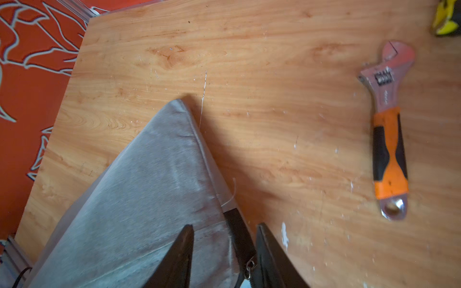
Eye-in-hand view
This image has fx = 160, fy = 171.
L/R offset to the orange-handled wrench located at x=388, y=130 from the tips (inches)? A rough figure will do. right by 7 in
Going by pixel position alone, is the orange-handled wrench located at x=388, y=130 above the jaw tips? yes
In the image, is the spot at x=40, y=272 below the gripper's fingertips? yes
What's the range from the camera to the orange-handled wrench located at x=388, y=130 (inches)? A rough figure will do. 7 in
